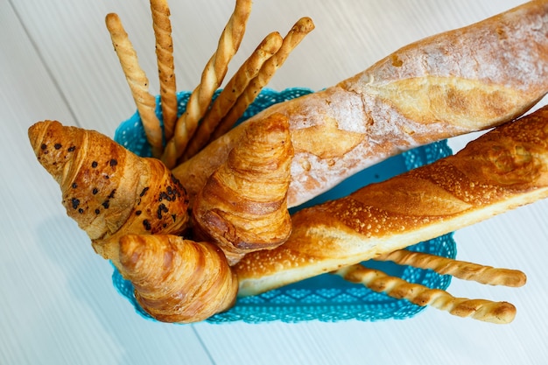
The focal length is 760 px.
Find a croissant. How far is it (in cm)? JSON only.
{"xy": [108, 186], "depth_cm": 50.3}
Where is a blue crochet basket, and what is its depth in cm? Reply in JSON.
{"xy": [322, 287], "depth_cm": 61.3}
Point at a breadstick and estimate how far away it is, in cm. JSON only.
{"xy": [429, 296], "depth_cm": 55.3}
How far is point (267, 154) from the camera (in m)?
0.481
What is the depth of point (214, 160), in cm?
58.4
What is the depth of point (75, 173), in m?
0.494
